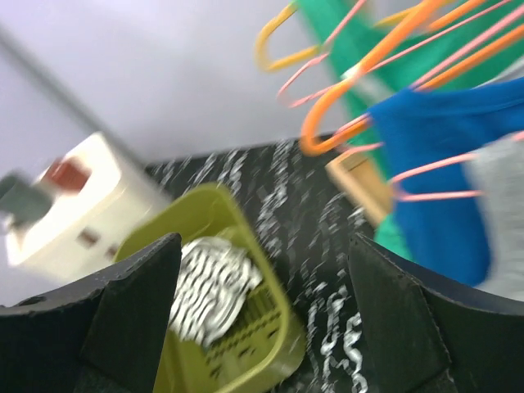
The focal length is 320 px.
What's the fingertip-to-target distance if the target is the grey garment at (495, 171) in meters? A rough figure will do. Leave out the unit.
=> 0.16
